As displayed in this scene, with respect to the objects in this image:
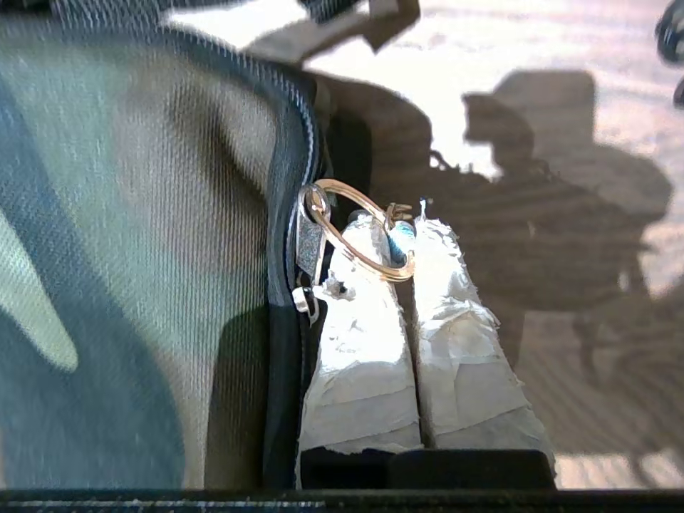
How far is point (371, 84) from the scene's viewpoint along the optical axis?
0.268 m

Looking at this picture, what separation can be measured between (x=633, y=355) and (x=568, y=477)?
0.093 m

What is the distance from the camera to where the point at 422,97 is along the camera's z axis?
0.264m

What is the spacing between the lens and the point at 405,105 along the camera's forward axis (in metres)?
0.267

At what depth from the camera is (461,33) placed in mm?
251

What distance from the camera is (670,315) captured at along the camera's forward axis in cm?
26.2

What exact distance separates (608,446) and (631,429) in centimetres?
1.8

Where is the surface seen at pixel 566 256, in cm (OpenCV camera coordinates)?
(13.4, 0.0, 26.8)

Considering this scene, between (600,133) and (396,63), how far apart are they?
4.74 inches

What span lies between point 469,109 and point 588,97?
63 millimetres

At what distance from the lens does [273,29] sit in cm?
27.3

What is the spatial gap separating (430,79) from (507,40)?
0.045m

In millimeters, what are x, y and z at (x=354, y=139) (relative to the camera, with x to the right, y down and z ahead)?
(8, -70, 278)

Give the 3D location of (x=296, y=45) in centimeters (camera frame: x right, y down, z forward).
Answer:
(-2.6, -12.4, 27.2)

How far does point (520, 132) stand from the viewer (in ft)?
0.846

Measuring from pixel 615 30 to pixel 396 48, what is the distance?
115 millimetres

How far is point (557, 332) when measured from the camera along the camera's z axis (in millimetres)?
278

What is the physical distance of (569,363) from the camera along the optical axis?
0.281 metres
